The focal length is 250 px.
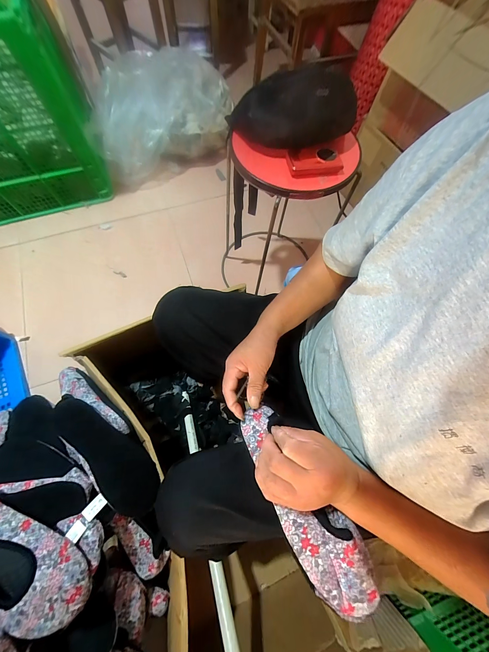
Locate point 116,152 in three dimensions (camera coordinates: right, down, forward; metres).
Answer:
(-0.528, -0.716, 1.016)

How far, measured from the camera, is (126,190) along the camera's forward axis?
1161mm

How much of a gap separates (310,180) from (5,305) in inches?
44.63

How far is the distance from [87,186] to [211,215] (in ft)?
1.763

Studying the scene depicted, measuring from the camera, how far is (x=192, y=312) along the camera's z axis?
0.451 m

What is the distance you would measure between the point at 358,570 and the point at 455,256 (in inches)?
13.83

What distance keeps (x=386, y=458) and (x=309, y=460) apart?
3.91 inches

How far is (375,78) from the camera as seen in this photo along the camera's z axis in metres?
1.002

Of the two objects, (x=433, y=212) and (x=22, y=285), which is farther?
(x=22, y=285)

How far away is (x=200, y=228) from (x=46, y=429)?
101.1 cm

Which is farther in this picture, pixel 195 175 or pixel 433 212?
pixel 195 175

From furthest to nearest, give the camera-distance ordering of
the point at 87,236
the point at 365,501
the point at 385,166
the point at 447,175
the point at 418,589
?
the point at 87,236, the point at 385,166, the point at 418,589, the point at 365,501, the point at 447,175

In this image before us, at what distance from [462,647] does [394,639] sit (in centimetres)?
14.6

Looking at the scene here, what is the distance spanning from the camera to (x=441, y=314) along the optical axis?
216 mm

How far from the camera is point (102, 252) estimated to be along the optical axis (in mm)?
1031

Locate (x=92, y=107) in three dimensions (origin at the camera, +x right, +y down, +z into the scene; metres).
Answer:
(-0.608, -0.876, 0.988)

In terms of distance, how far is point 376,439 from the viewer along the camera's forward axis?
0.301 m

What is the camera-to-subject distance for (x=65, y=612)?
0.354m

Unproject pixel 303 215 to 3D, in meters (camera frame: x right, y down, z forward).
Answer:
(0.232, -0.435, 0.973)

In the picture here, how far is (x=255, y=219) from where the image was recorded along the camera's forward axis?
938mm

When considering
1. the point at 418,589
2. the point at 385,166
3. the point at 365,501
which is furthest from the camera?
the point at 385,166

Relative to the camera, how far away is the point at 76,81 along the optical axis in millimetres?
919

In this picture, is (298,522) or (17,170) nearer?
(298,522)
